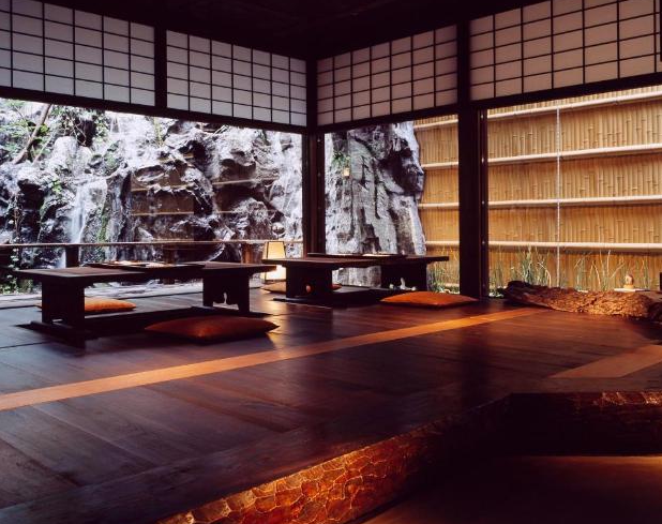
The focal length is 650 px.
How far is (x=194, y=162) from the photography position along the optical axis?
1159cm

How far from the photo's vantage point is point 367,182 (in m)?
10.3

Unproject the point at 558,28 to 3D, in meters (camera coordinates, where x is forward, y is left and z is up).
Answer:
(5.53, -1.96, 2.02)

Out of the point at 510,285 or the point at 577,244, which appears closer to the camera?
the point at 510,285

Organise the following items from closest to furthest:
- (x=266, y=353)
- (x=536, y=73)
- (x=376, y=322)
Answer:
(x=266, y=353) < (x=376, y=322) < (x=536, y=73)

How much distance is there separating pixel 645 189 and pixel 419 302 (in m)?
2.67

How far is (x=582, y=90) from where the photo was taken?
5.40 meters

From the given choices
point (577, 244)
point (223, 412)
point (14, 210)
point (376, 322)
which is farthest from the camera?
point (14, 210)

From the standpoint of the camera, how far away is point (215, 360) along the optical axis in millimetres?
3452

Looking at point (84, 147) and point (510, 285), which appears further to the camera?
point (84, 147)

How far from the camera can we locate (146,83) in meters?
6.20

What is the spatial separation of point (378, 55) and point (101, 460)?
588 centimetres

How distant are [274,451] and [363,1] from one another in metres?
4.77

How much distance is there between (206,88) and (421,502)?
5427 millimetres

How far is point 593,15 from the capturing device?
5.30 m

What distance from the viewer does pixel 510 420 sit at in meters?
2.70

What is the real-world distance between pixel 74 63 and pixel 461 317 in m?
4.02

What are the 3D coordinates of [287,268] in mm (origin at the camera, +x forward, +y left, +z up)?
(6173, 413, -53)

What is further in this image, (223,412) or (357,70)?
(357,70)

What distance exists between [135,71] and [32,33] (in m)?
0.99

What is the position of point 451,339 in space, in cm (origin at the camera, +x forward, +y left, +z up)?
(403, -73, -46)

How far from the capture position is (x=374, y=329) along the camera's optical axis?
447cm

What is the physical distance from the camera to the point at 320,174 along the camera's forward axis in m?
7.63
